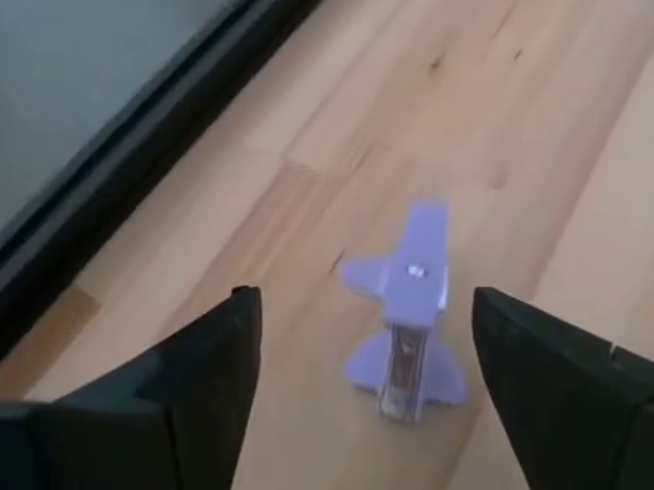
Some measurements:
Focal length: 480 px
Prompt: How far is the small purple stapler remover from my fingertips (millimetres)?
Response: Distance is 20 mm.

